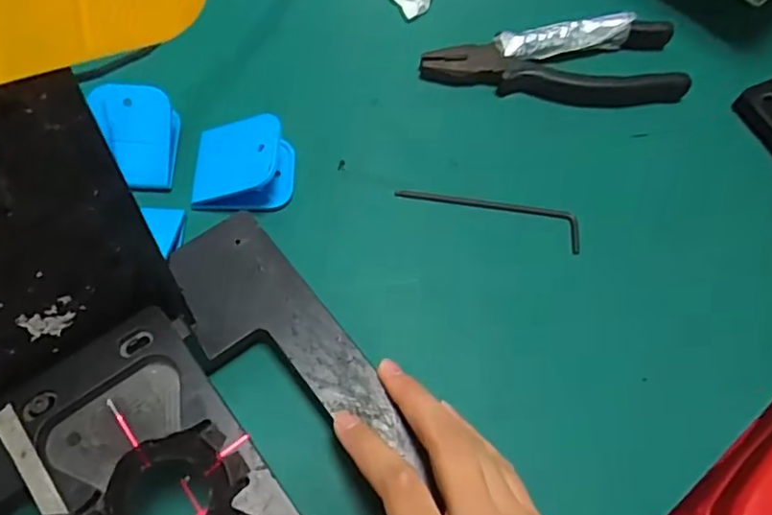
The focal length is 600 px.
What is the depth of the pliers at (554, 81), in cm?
37.7
